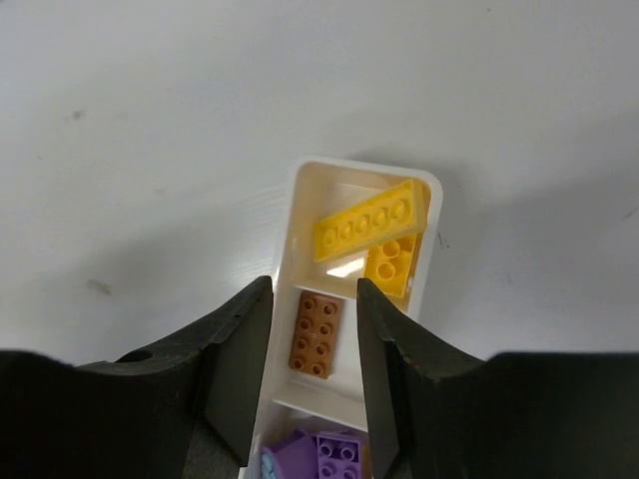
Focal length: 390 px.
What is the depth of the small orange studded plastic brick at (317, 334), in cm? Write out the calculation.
Actual span ≈ 3.3 cm
Endpoints: (295, 330), (336, 338)
Span in the image = √((336 - 295)² + (338 - 330)²) = 42 px
Distance = focal length × actual span / span in the image = 390 × 3.3 / 42 = 30.6 cm
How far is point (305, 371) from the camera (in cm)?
30.9
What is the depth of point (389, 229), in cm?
24.8
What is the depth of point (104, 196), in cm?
36.8
